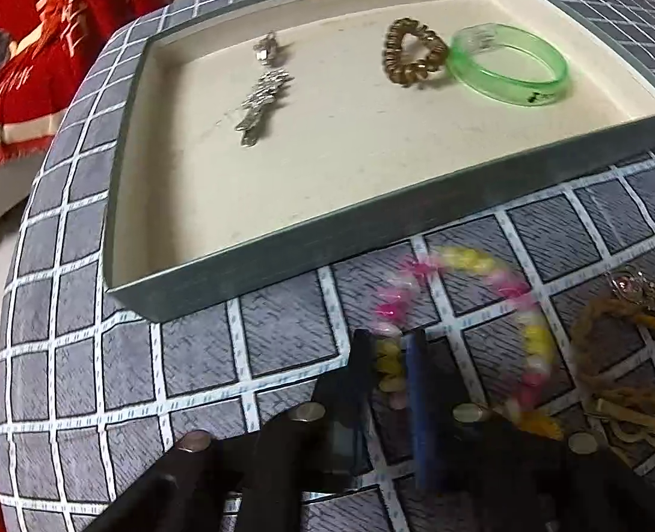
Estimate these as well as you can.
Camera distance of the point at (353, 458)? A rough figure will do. 0.07 metres
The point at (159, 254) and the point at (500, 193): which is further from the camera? the point at (159, 254)
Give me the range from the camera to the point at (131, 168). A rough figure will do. 0.16 metres
